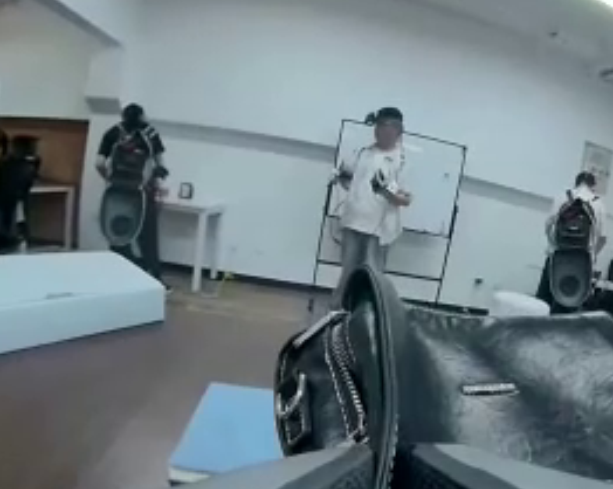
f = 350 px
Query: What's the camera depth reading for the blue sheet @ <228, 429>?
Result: Estimated at 0.33 m.
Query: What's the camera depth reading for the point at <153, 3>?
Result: Estimated at 3.33 m.
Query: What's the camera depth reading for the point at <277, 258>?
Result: Estimated at 3.63 m.
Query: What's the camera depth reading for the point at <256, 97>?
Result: Estimated at 3.38 m.
